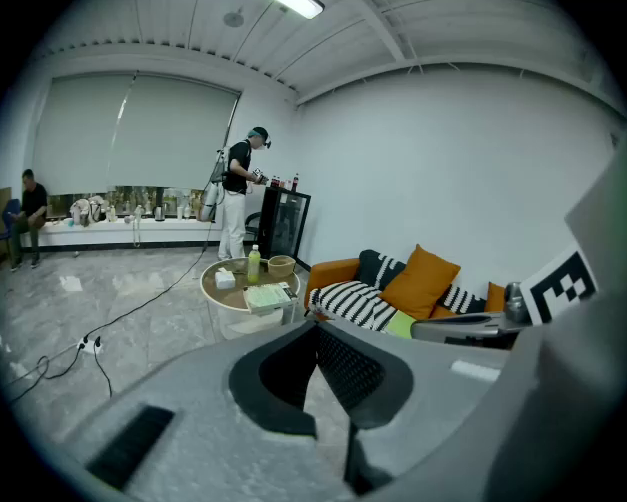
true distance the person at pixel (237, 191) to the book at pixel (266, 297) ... 1.213 meters
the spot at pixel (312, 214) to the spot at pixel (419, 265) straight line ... 1.489 meters
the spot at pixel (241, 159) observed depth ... 1.268 meters
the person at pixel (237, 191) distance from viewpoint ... 1.392 meters
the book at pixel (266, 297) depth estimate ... 0.700 meters
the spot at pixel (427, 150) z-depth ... 0.964 meters
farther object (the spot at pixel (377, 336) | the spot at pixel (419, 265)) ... The spot at pixel (419, 265)
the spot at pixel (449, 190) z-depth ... 0.892 meters
